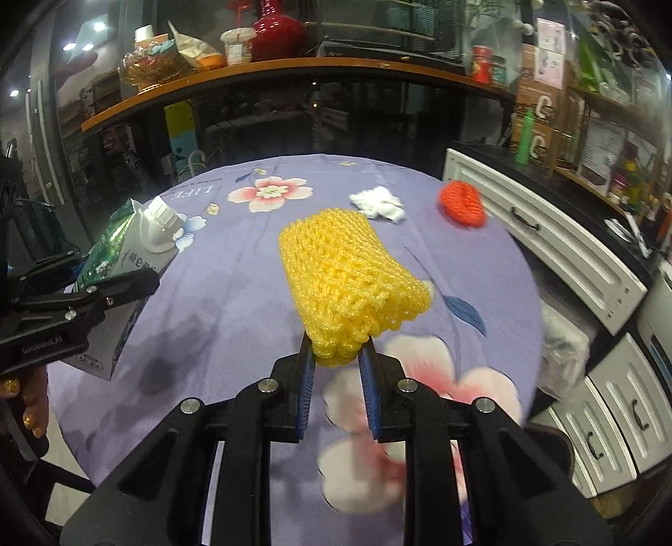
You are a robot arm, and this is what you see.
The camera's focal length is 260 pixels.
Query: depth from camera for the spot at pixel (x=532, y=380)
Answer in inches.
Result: 6.6 inches
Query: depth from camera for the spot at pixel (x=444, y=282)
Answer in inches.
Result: 10.6 inches
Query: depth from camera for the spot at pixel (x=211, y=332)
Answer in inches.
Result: 8.7 inches
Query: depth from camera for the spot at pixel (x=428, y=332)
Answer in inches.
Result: 8.7 inches
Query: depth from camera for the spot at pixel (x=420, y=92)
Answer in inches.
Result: 48.2 inches
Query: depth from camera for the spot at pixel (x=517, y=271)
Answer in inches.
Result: 11.0 inches
